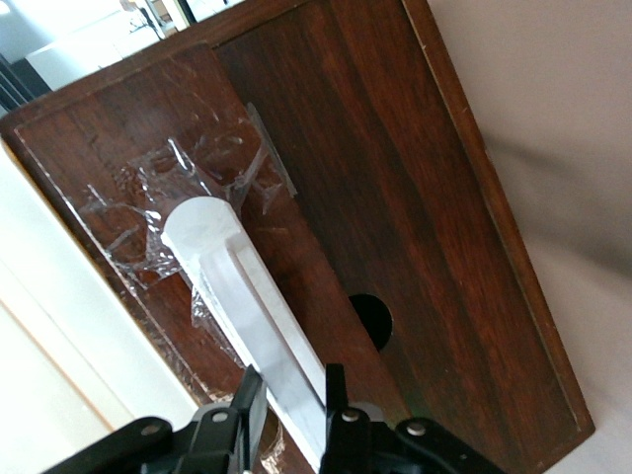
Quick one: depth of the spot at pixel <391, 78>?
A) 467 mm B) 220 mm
B
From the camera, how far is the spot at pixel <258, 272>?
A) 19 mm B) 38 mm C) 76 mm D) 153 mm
D
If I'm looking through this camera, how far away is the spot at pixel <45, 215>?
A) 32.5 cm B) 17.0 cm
B
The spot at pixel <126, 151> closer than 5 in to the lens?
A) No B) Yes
A
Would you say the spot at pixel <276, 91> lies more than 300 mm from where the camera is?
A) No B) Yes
A
